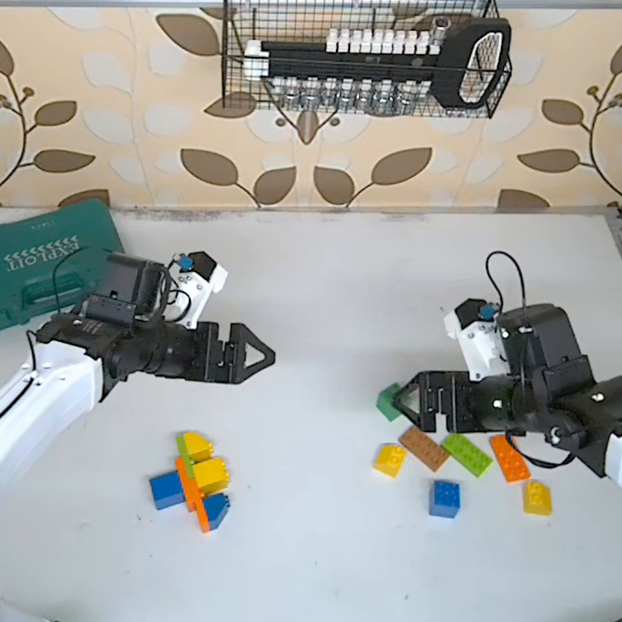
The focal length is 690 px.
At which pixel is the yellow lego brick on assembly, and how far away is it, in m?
(212, 475), 0.896 m
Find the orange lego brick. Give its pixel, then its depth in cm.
(196, 497), 87.4 cm
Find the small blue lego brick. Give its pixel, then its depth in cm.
(168, 490), 88.2 cm
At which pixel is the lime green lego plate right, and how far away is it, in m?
(464, 451), 0.934 m
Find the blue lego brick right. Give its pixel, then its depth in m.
(445, 494), 0.866 m
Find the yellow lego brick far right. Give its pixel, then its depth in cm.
(537, 497), 87.4 cm
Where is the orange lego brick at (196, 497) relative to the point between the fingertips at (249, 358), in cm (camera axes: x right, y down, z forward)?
-6.8, 18.2, 3.6
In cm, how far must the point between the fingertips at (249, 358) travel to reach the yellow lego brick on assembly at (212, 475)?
17.7
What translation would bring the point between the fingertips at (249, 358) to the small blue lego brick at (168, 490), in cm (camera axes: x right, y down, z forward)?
-10.5, 17.5, 4.3
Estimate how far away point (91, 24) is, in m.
0.986
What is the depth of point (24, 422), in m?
0.518
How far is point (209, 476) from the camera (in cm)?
89.7
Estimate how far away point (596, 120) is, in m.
1.119
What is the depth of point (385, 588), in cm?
82.6
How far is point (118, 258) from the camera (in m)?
0.681
